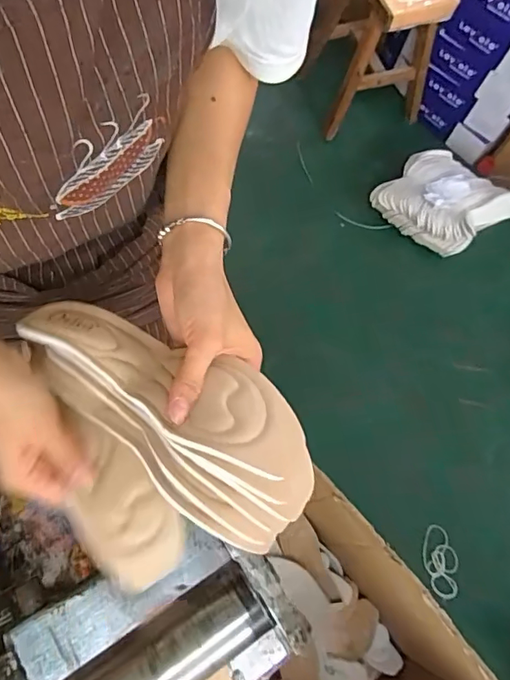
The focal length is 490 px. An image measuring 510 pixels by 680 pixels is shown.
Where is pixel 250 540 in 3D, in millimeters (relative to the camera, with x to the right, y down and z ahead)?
(-7, 125, 321)

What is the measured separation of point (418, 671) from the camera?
105.8 centimetres

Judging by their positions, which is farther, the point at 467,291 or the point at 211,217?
the point at 467,291

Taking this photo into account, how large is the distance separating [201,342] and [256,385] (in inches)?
1.92

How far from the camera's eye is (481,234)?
5.135ft

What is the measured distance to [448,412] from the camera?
4.791 feet

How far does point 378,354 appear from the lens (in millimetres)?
1522

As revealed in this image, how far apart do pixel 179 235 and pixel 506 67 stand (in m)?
1.448

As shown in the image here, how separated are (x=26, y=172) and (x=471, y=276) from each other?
151.8 centimetres

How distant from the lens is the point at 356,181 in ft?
5.362

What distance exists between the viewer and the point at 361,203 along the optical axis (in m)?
1.607

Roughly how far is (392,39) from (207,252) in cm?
176.9

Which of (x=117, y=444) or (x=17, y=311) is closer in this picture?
(x=117, y=444)

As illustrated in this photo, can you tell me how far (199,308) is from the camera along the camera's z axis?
31.8 cm

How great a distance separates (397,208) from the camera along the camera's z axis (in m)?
1.464

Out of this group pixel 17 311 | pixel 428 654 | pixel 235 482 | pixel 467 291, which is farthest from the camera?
pixel 467 291

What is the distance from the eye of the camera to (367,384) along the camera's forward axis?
4.935 feet

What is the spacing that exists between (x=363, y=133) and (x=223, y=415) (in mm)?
1604

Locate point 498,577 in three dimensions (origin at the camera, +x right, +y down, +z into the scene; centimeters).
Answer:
(55.0, 55.2, 130.6)

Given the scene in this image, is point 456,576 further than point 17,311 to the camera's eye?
Yes

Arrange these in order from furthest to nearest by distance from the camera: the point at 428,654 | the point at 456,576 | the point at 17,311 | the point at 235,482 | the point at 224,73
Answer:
the point at 456,576, the point at 428,654, the point at 17,311, the point at 224,73, the point at 235,482

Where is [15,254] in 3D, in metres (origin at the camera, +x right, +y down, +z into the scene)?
(-0.161, -0.058, 0.303)

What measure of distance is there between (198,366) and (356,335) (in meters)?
1.265
